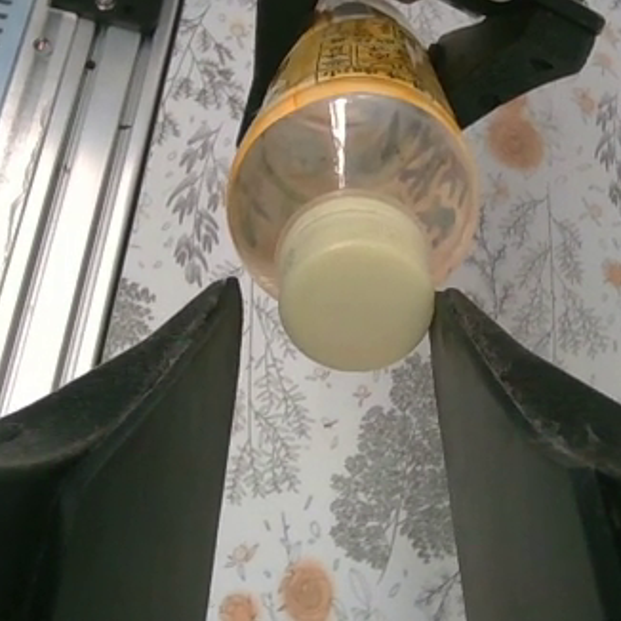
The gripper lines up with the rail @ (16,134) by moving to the left.
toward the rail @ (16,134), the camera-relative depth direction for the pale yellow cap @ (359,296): farther
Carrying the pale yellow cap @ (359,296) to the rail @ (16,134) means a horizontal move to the left in the frame.
